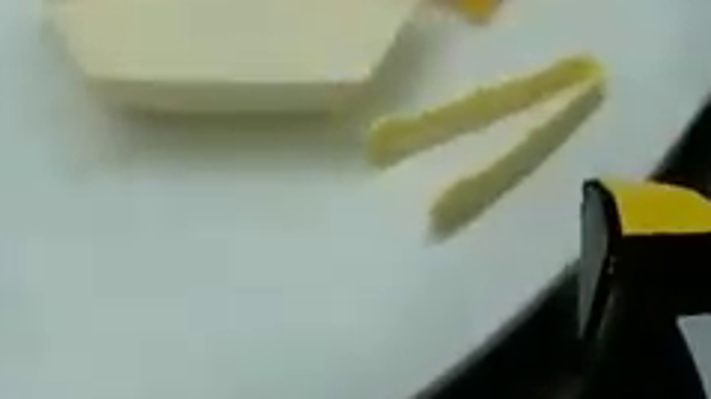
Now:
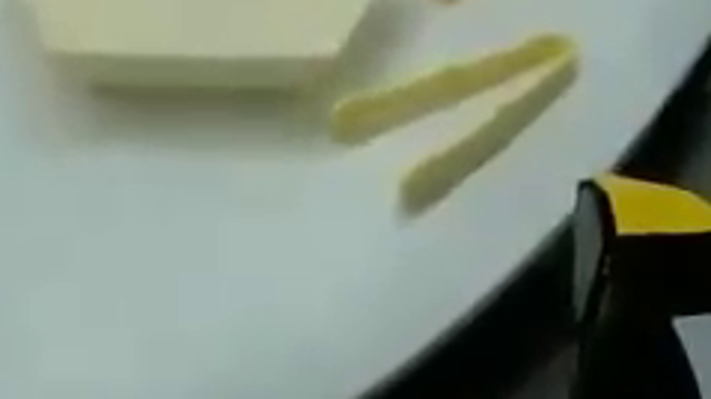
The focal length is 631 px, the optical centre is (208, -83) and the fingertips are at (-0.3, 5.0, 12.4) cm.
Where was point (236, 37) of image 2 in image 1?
[268, 61]
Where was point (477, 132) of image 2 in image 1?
[508, 155]
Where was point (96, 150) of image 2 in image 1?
[126, 172]
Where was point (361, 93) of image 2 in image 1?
[393, 117]
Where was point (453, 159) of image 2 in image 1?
[484, 181]
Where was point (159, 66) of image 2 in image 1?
[192, 91]
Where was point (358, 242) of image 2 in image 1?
[386, 263]
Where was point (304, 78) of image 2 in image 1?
[336, 102]
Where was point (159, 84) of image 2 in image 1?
[192, 109]
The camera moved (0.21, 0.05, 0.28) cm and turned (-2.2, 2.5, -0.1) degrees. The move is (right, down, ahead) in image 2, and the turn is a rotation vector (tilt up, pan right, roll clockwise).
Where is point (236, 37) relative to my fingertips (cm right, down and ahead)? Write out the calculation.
Same point in image 1: (268, 61)
Lens distortion: small
Without the rotation = (268, 61) rotated by (2.2, -2.5, 0.1) degrees = (240, 35)
Shift in x = 240 − 236 = 4 px, too small to triangulate
Depth ≈ 30.7 cm
Right of the camera = (x − centre x) × depth / focal length = (236 − 208) × 30.7 / 631 = 1.4 cm
Down from the camera = (y − centre y) × depth / focal length = (37 − (-83)) × 30.7 / 631 = 5.8 cm
From the fingertips = (right, down, depth) − fingertips = (1.4, 5.8, 30.7) − (-0.3, 5.0, 12.4) = (1.7, 0.8, 18.3) cm
Between the fingers? no
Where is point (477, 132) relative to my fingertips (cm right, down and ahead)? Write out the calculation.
Same point in image 1: (508, 155)
Lens distortion: too large to triangulate
Depth ≈ 22.9 cm
Right of the camera ≈ 11.0 cm
Down from the camera ≈ 8.7 cm
From the fingertips = (right, down, depth) − fingertips = (11.0, 8.7, 22.9) − (-0.3, 5.0, 12.4) = (11.3, 3.7, 10.5) cm
Between the fingers? no
